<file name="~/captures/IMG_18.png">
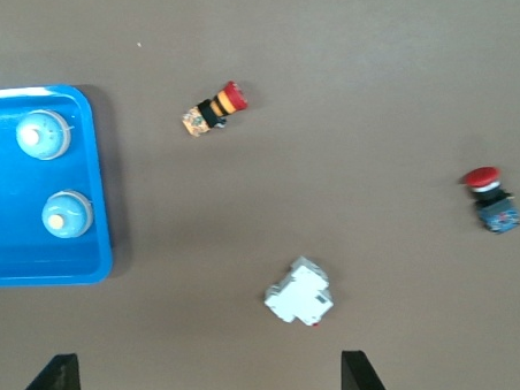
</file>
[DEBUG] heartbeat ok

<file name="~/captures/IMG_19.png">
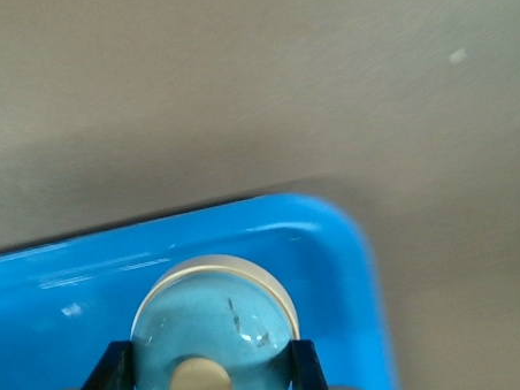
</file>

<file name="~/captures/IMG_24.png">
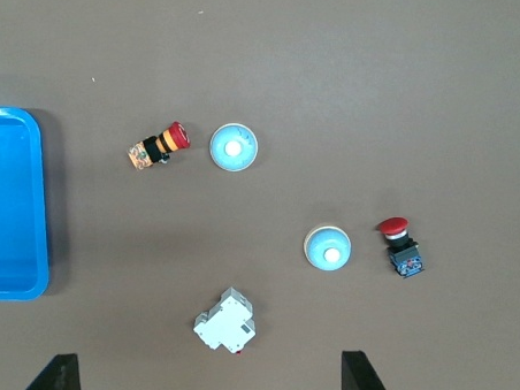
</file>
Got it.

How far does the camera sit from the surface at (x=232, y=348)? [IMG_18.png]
636 millimeters, roughly.

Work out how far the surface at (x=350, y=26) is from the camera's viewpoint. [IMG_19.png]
About 202 millimeters from the camera.

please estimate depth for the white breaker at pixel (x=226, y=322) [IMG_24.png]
Looks like 609 millimeters.

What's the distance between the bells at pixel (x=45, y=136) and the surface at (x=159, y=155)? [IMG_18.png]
They're about 141 millimeters apart.

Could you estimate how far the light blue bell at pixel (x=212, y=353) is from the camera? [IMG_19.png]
Roughly 135 millimeters from the viewpoint.

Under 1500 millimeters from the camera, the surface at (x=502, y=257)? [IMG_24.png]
Yes

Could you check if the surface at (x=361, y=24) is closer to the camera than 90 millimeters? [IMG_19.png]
No

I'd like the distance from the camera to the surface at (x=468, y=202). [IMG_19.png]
218 millimeters.

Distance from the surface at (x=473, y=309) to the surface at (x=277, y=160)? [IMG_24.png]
I'd say 362 millimeters.

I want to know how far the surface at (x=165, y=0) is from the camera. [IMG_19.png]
It's roughly 198 millimeters from the lens.

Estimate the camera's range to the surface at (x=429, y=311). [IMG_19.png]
About 227 millimeters from the camera.

